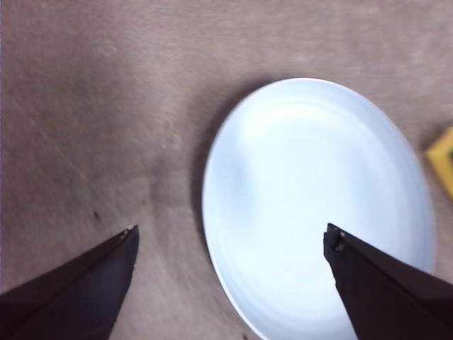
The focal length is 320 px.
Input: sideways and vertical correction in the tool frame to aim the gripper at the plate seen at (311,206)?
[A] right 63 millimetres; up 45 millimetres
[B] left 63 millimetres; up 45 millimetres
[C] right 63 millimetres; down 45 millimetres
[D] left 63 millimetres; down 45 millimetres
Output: C
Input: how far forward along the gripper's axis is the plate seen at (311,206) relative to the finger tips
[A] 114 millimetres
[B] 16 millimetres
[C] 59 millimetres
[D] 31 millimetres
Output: A
